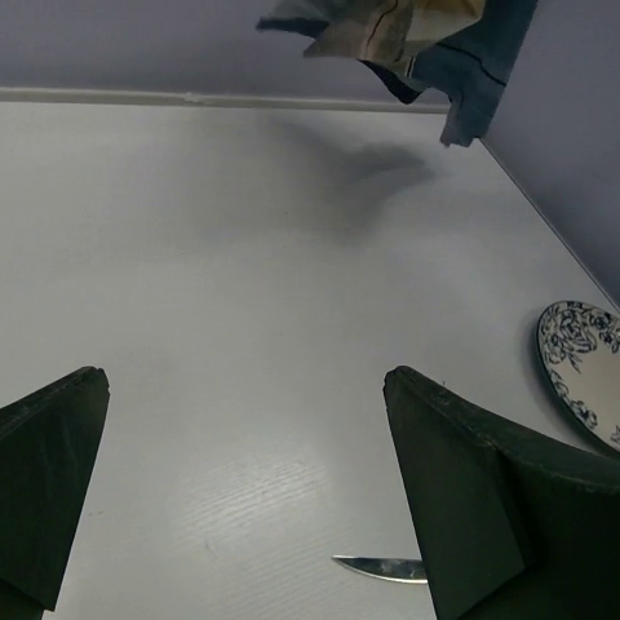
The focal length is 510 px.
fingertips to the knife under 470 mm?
yes
